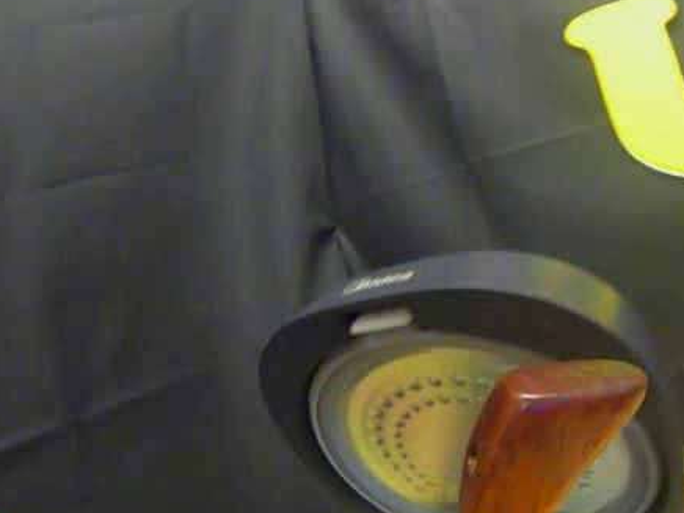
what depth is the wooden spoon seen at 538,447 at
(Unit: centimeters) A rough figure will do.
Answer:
approximately 8 centimeters
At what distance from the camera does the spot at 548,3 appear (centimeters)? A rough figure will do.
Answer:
approximately 68 centimeters
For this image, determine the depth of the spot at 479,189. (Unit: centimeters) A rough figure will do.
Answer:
approximately 79 centimeters
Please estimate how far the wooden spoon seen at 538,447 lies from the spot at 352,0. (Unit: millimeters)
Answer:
approximately 1133 millimeters
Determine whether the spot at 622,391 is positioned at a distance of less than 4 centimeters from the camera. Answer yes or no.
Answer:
no
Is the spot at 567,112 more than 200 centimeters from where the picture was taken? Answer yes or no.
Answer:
no
